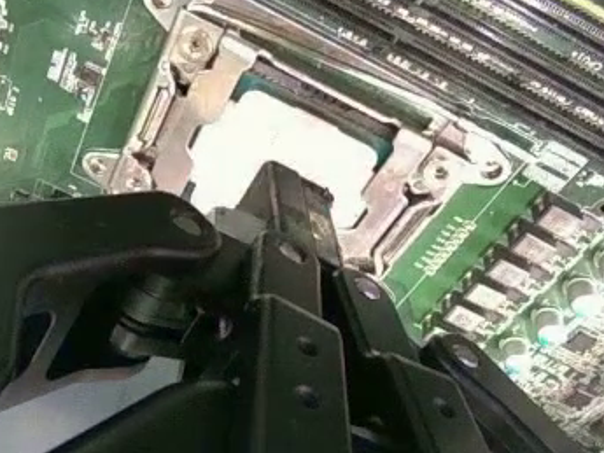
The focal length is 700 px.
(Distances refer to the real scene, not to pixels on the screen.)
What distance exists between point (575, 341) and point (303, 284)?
0.131 meters

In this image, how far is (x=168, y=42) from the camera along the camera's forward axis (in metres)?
0.170

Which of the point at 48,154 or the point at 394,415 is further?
the point at 48,154

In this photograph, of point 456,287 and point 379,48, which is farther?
point 456,287

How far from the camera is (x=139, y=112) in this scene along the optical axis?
183 mm

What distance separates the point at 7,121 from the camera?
0.643 ft

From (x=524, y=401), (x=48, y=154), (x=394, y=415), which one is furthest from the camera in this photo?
(x=48, y=154)

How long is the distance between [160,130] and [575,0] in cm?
10.4

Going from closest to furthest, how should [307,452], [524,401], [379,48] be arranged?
[307,452] < [524,401] < [379,48]

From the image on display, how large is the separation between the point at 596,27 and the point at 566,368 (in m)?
0.112

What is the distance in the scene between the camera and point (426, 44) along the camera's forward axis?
0.549 ft

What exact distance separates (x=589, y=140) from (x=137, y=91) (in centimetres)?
11.6

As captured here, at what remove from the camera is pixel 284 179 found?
160mm

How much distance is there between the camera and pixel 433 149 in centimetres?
18.1

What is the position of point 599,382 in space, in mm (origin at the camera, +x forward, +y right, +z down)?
(228, 94, 50)

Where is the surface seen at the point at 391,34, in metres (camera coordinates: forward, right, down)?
(0.167, 0.021, -0.045)

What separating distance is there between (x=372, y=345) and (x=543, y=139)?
0.094 meters

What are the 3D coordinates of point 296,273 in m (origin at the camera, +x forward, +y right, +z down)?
(0.121, -0.001, 0.008)

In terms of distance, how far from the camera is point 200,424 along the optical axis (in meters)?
0.082

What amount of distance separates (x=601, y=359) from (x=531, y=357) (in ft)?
0.075

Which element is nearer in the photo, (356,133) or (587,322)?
(356,133)

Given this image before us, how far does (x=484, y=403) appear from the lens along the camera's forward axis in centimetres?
11.4

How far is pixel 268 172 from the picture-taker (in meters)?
0.159
